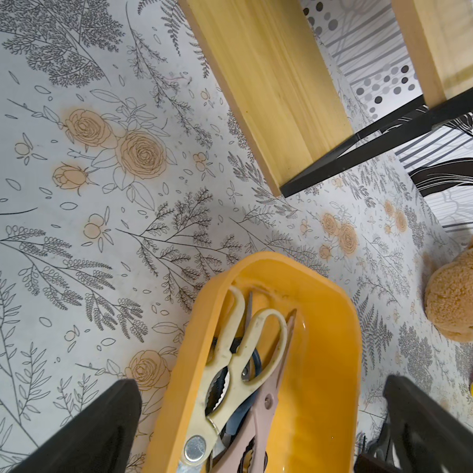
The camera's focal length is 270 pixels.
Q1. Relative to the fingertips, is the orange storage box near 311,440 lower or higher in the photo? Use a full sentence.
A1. In the photo, the orange storage box near 311,440 appears lower than the fingertips.

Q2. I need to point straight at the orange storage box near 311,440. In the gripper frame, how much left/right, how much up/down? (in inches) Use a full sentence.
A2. The sideways and vertical offset from the gripper's axis to the orange storage box near 311,440 is 2.0 inches to the right and 7.2 inches down.

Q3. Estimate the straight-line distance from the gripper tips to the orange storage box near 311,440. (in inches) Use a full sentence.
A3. The orange storage box near 311,440 sits 8.1 inches from the gripper's fingertips.

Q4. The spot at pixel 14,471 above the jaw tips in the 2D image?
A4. No.

